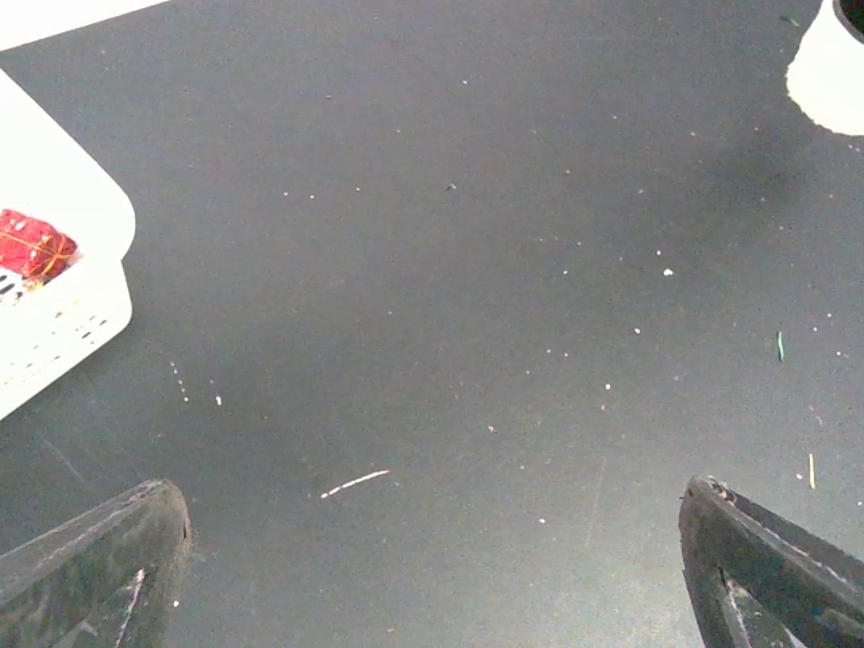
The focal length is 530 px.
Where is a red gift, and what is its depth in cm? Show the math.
Position in the image: (34, 250)
Endpoints: (21, 274), (41, 221)
Apparent size = sqrt((41 - 21)^2 + (274 - 221)^2) = 57 px
True size ≈ 3.5 cm
Depth = focal length * true size / apparent size = 530 * 3.5 / 57 = 32.5 cm
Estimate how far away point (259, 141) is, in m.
0.429
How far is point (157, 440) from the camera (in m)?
0.323
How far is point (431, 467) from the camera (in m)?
0.327
